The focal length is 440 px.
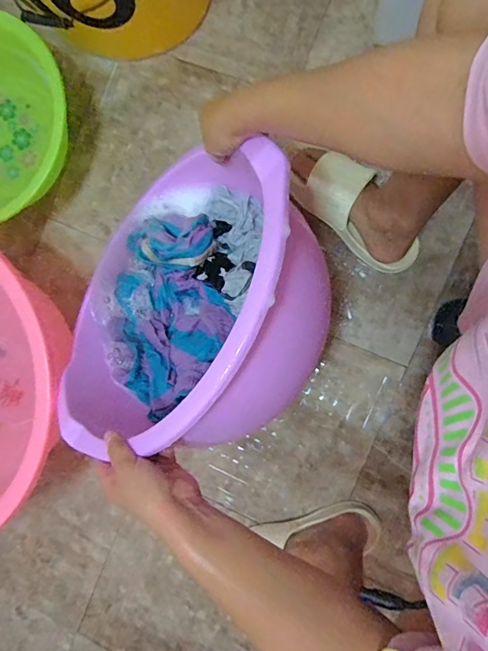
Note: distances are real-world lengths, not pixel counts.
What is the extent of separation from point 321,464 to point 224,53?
2.184 feet

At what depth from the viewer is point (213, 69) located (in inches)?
27.75

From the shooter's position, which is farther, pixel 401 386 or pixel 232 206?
pixel 401 386

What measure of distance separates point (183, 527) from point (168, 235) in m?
0.371

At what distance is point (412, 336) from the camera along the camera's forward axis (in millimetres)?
672

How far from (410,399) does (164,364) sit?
14.62 inches

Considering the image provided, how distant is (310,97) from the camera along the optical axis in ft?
1.156

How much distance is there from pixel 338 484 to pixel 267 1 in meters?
0.757

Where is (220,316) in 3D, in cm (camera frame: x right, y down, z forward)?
(-2.9, -1.1, 56.6)

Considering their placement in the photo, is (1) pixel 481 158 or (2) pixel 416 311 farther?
(2) pixel 416 311

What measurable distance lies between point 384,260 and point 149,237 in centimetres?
33.2

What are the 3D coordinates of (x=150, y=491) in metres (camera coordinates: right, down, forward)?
(-0.083, 0.147, 0.394)

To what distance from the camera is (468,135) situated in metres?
0.278

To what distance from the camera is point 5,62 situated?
728 mm

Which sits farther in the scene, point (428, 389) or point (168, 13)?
point (168, 13)

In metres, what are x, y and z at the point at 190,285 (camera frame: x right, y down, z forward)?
(-0.074, -0.055, 0.608)

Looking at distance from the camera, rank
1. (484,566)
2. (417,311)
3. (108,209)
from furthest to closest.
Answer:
1. (108,209)
2. (417,311)
3. (484,566)

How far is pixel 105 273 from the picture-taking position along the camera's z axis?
64.9 centimetres

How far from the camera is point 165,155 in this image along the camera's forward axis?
2.358 ft

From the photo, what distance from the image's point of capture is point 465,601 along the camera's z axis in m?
0.251

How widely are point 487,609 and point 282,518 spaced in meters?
0.491

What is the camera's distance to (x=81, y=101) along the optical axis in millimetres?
741

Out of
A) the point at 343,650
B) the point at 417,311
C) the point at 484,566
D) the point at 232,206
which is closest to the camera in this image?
the point at 484,566
